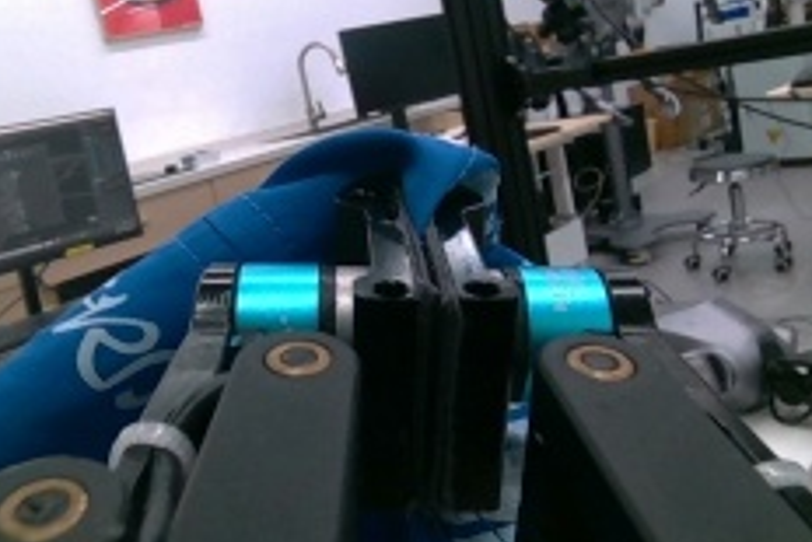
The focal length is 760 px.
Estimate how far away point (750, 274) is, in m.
2.85
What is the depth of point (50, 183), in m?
1.74
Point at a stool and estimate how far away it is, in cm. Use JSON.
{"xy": [729, 169], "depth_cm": 293.7}
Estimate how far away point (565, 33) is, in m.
1.18
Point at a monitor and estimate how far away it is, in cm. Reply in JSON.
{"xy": [397, 54], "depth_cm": 307.5}
